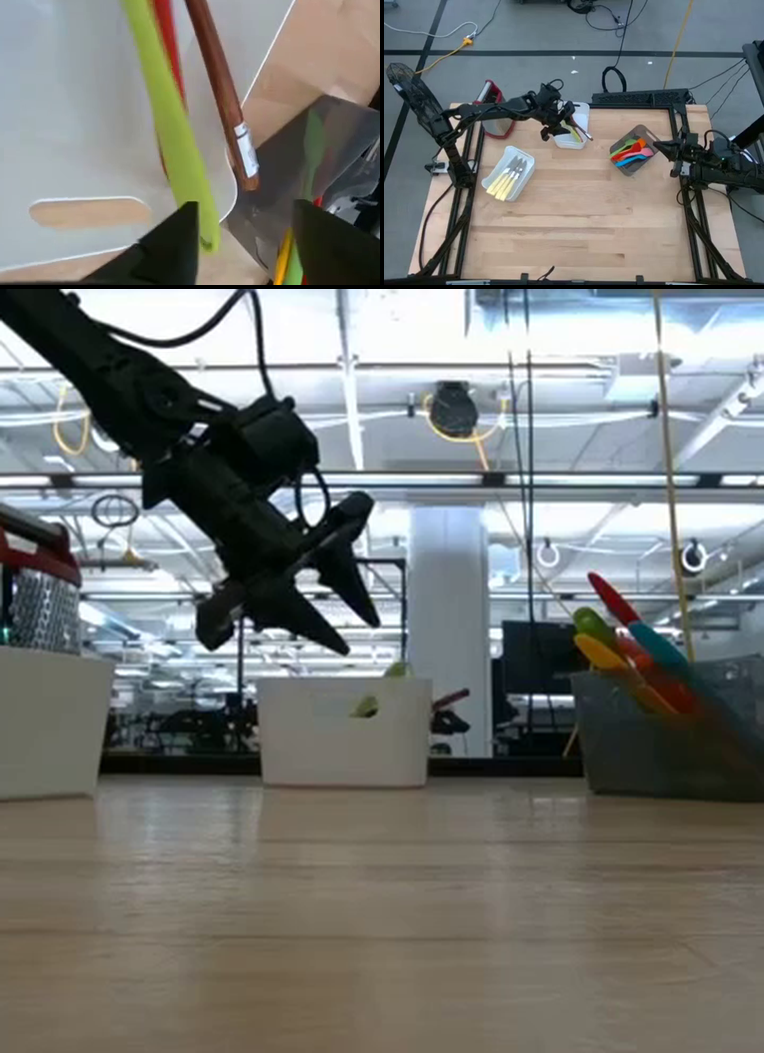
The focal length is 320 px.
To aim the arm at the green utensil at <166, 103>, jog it 3.0 cm left and 3.0 cm up.
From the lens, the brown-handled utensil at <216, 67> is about 15.2 cm away.
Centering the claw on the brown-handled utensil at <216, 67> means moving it 0.9 cm left and 4.2 cm up.
